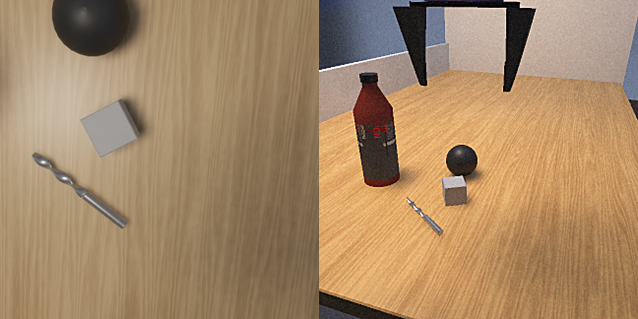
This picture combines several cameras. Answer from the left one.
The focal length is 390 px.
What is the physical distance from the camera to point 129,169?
0.382 m

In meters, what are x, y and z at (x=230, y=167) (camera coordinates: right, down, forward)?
(0.069, 0.008, 0.382)

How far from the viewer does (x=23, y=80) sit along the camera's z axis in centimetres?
36.5

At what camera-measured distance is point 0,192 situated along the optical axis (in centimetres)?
38.5

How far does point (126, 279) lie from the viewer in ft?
1.323

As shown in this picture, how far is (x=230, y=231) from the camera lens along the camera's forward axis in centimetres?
39.4

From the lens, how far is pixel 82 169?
38.1 centimetres

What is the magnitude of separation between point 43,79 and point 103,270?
0.199 m

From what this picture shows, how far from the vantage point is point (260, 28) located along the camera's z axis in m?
0.358

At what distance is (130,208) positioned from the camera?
0.389 m

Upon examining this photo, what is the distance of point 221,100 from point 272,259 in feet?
0.550

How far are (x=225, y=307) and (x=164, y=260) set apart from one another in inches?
3.18

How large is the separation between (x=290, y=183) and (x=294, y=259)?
7.9cm

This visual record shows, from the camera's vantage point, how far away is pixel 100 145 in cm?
33.9

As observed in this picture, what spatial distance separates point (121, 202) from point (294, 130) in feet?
0.589

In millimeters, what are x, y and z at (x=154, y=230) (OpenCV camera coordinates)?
(-5, 71, 394)

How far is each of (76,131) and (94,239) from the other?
0.364ft

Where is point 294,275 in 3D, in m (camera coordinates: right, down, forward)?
(0.136, 0.117, 0.404)
